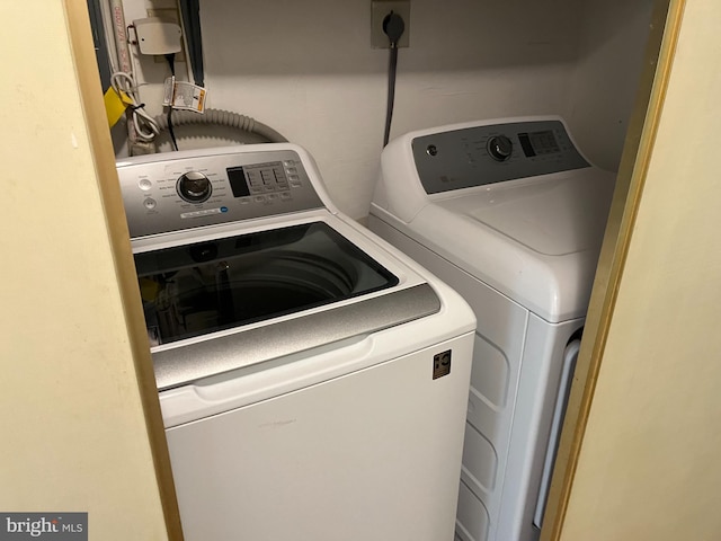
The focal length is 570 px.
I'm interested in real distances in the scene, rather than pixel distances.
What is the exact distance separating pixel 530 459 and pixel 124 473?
787 millimetres

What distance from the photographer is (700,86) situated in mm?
763

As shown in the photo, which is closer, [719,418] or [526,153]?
[719,418]

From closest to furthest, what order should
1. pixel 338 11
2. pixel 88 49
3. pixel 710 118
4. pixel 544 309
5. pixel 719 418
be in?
pixel 88 49, pixel 710 118, pixel 544 309, pixel 719 418, pixel 338 11

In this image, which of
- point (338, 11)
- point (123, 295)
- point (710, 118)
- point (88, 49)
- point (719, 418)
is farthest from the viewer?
point (338, 11)

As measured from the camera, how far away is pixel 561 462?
3.49ft

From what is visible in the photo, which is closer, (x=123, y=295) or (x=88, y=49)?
(x=88, y=49)

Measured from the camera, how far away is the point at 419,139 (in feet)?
4.65

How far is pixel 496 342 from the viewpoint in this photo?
1.13 meters

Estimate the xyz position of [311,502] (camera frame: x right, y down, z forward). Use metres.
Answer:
(-0.08, 0.38, 0.95)

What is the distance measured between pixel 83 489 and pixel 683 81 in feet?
2.93

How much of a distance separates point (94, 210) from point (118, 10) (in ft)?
2.92

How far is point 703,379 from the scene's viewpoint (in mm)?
1109

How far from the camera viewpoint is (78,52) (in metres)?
0.48

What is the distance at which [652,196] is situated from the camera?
815 mm

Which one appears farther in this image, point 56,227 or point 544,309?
point 544,309

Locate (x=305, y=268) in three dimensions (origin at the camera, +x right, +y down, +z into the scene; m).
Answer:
(-0.11, 0.00, 1.17)

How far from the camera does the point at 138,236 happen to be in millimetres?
1148

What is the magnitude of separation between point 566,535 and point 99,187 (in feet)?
3.61

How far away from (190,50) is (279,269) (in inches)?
22.4

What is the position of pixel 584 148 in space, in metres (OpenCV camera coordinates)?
(0.75, -0.41, 1.90)

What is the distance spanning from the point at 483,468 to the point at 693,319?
1.78 feet

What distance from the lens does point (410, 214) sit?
1.34 meters
